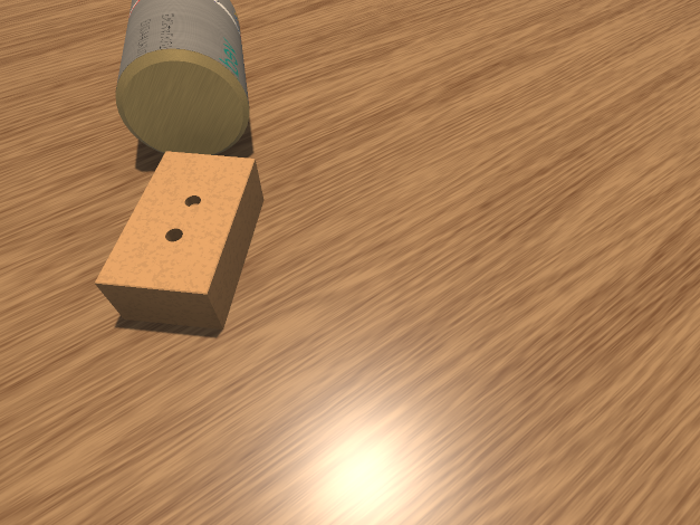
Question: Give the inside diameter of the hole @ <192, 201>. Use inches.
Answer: 0.3

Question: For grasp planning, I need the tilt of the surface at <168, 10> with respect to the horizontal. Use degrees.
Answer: 1

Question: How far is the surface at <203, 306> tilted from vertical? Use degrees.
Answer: 0

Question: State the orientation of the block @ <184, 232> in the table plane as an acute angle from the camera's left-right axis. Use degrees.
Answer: 84

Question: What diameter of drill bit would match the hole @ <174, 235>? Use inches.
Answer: 0.3

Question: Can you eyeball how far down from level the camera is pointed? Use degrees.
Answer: 54

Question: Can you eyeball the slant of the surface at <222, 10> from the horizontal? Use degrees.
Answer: 53

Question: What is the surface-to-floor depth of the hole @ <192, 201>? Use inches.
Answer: 0.2

